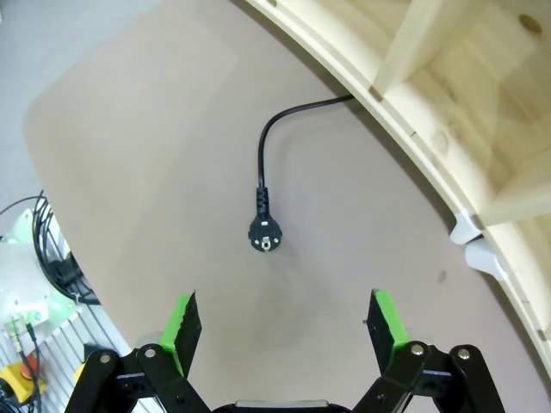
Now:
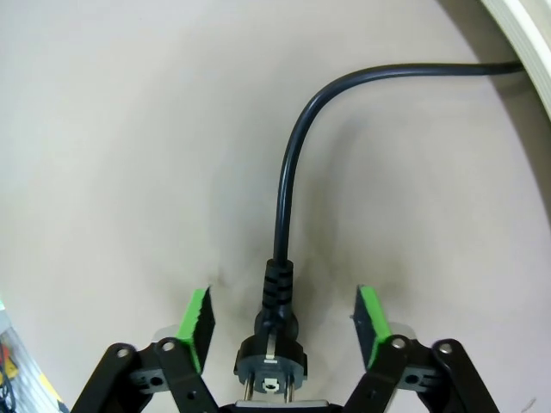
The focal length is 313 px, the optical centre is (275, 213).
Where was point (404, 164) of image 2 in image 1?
[308, 147]
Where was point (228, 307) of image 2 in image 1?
[239, 222]
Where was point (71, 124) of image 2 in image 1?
[148, 149]
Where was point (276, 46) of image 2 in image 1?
[248, 109]
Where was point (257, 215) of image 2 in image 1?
[248, 177]
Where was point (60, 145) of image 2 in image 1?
[141, 160]
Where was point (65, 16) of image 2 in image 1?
[133, 95]
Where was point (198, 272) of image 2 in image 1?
[223, 207]
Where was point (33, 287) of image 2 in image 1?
[113, 245]
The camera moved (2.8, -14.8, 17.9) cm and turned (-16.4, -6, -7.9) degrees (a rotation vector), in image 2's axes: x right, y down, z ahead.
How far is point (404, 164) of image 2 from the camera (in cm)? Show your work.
Match in image 1: (308, 147)
Lens distortion: too large to triangulate
Depth by eye ≈ 15.3 cm
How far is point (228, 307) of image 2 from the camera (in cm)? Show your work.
Match in image 1: (239, 222)
Lens distortion: small
Without the rotation = (239, 222) rotated by (16.4, 6, 7.9) degrees = (277, 128)
Disparity in y = 128 - 307 = -179 px
Pixels from centre = 128 - 213 = -85 px
Depth = (focal length * move down - pixels from centre * move ahead) / disparity = (313 * (-14.8) - (-85) * 17.9) / (-179) = (-4632.4 - (-1521.5)) / (-179) = -3110.9 / (-179) = 17.4 cm
